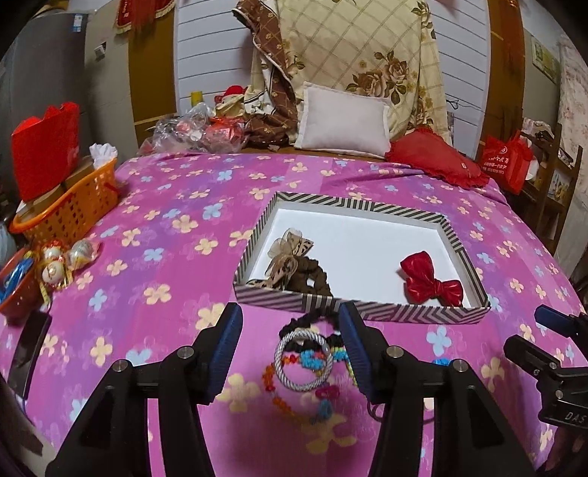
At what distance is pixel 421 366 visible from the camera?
6.7 cm

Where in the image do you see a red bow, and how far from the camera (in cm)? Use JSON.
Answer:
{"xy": [431, 281], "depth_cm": 26.5}

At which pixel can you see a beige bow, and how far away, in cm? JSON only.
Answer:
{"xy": [291, 264], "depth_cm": 23.8}

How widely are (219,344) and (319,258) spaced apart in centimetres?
25.6

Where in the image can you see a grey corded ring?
(303, 362)

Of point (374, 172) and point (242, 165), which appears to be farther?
point (242, 165)

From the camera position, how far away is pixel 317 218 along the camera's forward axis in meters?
0.408

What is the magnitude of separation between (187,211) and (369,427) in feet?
1.439

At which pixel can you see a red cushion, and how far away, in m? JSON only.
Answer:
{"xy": [438, 157], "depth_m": 0.682}

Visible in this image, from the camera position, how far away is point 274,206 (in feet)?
1.332

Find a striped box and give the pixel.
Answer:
(361, 308)

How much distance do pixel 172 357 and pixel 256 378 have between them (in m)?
0.153

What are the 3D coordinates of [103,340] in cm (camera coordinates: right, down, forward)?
(-23.8, 12.3, 19.4)

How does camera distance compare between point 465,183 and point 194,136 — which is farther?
point 194,136

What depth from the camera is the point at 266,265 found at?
1.027 ft

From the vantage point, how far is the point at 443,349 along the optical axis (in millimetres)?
206

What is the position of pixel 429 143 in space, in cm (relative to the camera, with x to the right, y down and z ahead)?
(52.6, -37.6, 74.0)

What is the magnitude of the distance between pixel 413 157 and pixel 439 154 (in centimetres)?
10.6

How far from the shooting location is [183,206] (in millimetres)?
444

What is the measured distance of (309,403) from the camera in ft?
0.560

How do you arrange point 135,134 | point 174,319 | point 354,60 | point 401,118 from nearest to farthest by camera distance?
point 174,319 < point 354,60 < point 401,118 < point 135,134

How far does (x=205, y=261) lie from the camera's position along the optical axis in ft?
1.041

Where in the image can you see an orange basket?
[69,210]
